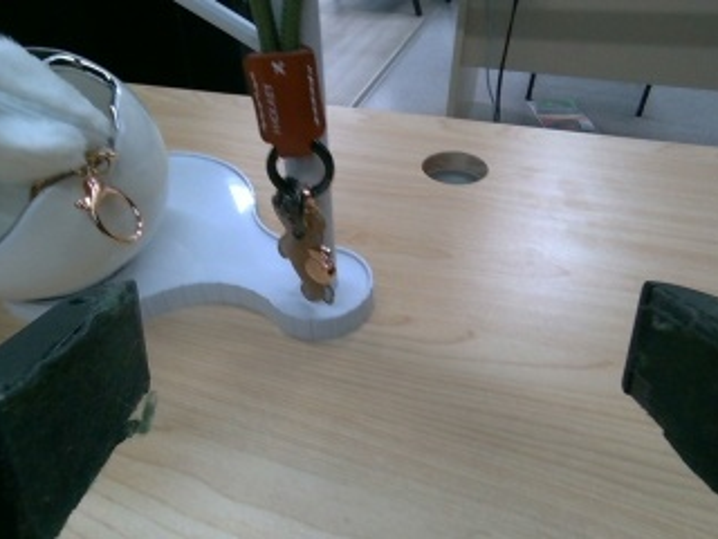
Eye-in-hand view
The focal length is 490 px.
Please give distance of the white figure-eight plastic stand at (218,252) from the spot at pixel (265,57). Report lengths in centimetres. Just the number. 14.3
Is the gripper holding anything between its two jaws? No, the space between the jaws is empty.
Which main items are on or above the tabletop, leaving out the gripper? A hanging keychain with an orange tag, a white stand with a pole, and a rounded white object with a metal clasp
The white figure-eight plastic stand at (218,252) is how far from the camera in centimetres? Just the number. 28.4
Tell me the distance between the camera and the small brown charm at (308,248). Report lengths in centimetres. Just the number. 22.1
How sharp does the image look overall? Slightly soft and grainy
